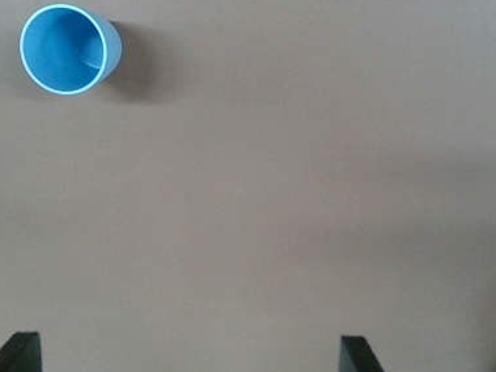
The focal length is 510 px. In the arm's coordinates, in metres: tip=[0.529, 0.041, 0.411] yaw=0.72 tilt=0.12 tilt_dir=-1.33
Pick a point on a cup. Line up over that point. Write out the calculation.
Cup: at (70, 46)
Where the gripper would land: (236, 133)
Gap right in the image: about -0.177 m
Gap up in the image: about 0.097 m
Image right, in the arm's axes = (cos(yaw), sin(yaw)) = (cos(0.72), sin(0.72)) = (0.752, 0.659)
Image up, in the arm's axes = (-sin(yaw), cos(yaw)) = (-0.659, 0.752)
Move = gap right * image right + gap up * image up = -0.177 * (0.752, 0.659) + 0.097 * (-0.659, 0.752) = (-0.197, -0.044) m
Goal = tip + move = (0.529, 0.041) + (-0.197, -0.044) = (0.332, -0.003) m
Length of the move = sqrt((-0.197)^2 + (-0.044)^2) = 0.202 m
Already lined up (within 0.02 m)? 0.202 >= 0.02, so no
